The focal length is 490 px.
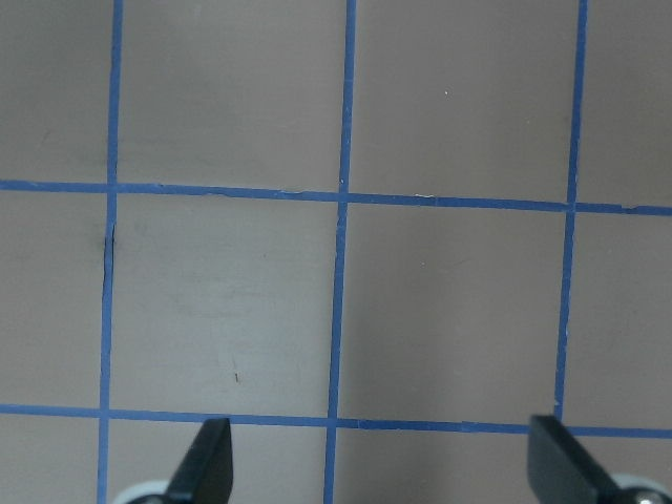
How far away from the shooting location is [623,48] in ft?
1.66

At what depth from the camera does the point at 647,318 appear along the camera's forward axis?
1.687 feet

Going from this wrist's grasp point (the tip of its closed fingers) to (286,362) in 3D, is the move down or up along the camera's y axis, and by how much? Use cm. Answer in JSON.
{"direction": "down", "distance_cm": 5.9}

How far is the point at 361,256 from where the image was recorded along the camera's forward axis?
50.9 centimetres

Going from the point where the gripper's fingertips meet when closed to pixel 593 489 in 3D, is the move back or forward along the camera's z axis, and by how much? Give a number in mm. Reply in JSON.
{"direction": "back", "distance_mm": 51}

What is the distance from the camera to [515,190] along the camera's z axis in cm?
50.9

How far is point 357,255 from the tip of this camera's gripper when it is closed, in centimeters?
35.2

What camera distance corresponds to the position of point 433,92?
50.5 centimetres

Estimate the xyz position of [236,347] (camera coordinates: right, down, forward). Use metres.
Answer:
(-0.109, 0.101, 0.510)

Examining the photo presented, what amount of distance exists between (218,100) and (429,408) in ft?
1.28

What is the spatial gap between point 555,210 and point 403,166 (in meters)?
0.17

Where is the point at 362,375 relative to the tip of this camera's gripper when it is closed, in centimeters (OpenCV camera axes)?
(1.2, 7.3, 35.2)

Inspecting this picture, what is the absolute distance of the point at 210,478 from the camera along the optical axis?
0.12 metres

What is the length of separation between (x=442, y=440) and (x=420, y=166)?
291 millimetres

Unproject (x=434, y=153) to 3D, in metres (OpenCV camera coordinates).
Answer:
(0.098, -0.101, 0.506)

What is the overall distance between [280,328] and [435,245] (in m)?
0.18

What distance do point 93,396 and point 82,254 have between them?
0.15m

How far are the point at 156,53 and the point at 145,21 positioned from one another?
3.4 cm

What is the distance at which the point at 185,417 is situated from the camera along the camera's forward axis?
0.51m

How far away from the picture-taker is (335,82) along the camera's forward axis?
0.50 meters

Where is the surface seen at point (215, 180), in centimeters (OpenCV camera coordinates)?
(-13.0, -7.4, 50.5)

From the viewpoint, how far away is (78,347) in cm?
50.7
